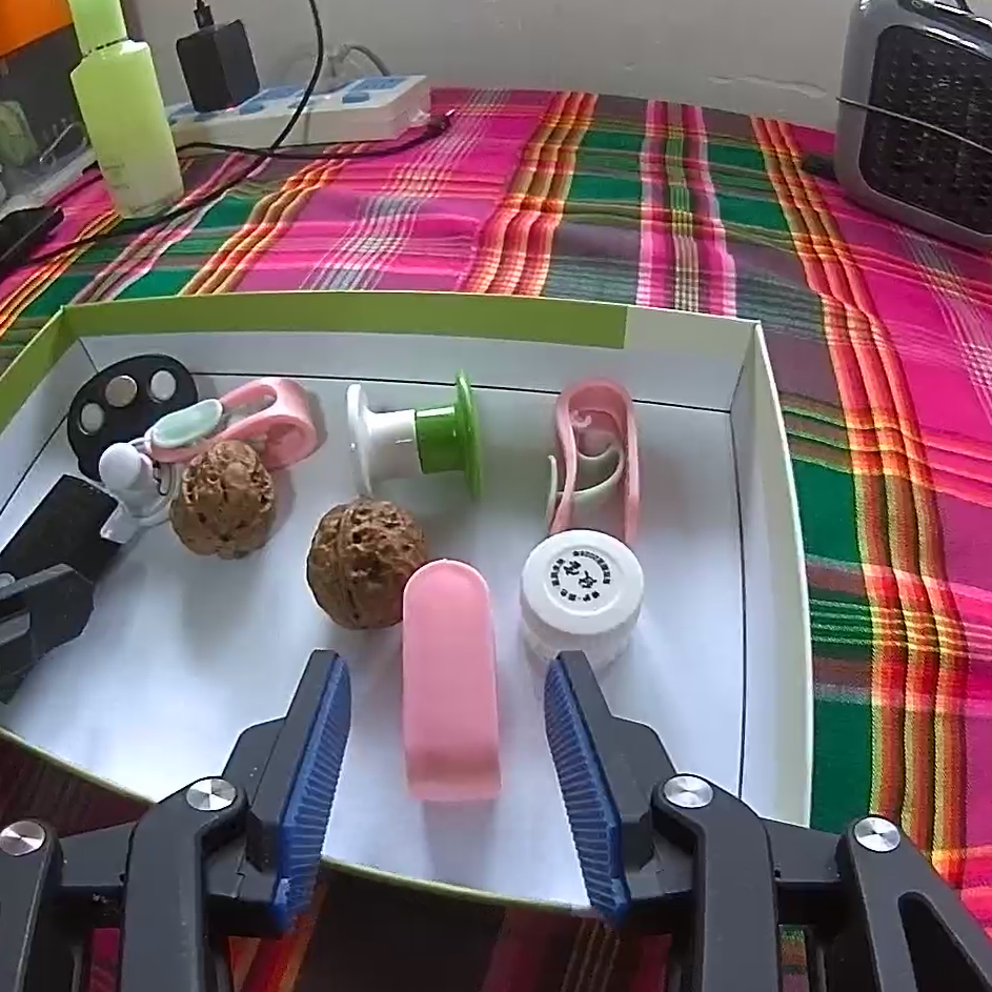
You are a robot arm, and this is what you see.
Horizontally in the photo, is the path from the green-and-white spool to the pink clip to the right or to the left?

right

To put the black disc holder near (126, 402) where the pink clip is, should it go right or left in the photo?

right

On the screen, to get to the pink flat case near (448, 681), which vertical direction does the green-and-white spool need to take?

down

